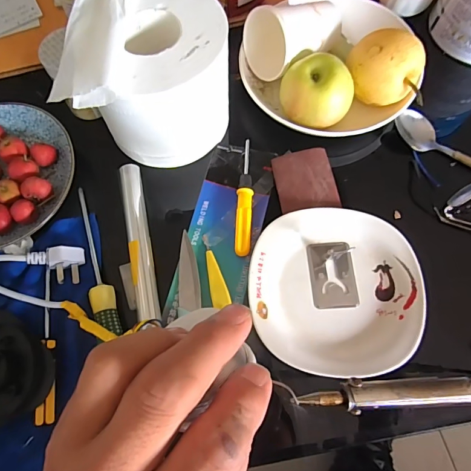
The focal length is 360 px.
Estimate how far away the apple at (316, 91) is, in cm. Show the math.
Opposite edges: (316, 52), (316, 129)
Physical size ≈ 8.3 cm
Size in pixels = 129 - 52 = 77 px
Distance from the camera = focal length * physical size / size in pixels = 360 * 8.3 / 77 = 38.8 cm
